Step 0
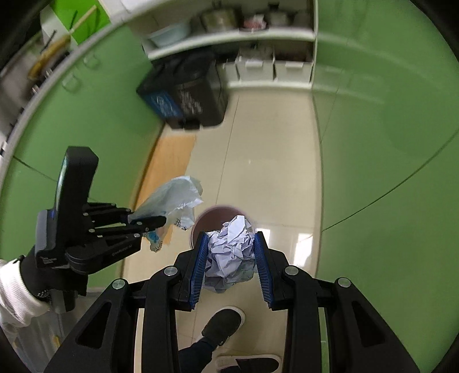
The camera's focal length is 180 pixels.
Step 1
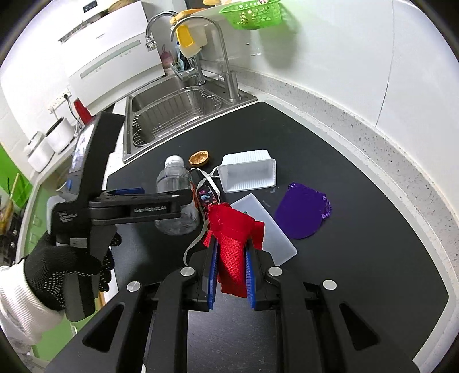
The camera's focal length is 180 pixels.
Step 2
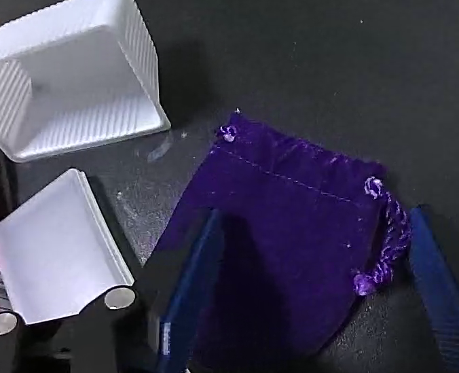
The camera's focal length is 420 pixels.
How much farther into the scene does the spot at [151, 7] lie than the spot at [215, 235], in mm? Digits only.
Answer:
69
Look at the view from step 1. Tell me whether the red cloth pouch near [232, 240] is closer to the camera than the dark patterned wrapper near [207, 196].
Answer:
Yes
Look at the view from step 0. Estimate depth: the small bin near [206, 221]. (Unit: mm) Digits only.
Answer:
585
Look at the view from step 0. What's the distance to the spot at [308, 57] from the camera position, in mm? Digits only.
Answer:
723
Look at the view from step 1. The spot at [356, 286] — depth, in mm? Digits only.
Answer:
156
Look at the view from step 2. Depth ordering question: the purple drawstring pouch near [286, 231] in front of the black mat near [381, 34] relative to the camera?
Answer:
Yes
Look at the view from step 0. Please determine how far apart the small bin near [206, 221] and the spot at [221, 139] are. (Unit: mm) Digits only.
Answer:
502
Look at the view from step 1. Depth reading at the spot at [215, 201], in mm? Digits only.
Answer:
242
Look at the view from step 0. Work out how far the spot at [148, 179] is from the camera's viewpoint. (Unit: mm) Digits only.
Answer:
947
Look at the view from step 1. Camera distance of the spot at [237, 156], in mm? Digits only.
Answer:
251
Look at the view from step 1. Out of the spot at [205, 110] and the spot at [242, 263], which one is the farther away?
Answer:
spot at [205, 110]
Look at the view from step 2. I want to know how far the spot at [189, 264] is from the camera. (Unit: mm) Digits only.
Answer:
98
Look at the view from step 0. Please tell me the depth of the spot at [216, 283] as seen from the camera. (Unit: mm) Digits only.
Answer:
124
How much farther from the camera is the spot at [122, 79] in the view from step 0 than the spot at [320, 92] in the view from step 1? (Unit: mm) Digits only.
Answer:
302
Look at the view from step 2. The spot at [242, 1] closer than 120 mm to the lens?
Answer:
No
